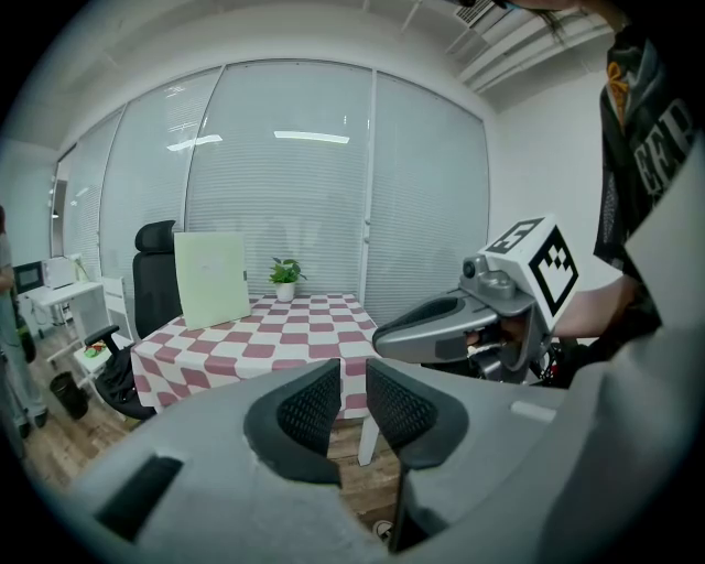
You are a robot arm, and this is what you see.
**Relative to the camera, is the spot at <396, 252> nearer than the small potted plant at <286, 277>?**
No

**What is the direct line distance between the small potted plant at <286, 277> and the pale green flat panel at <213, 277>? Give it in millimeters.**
About 355 millimeters

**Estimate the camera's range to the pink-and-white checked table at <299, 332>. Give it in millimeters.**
About 519 millimeters

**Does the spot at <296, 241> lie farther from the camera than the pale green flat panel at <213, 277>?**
Yes

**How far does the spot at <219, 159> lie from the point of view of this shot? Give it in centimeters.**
About 68.1 centimeters

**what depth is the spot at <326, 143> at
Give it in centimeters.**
About 79.3 centimeters

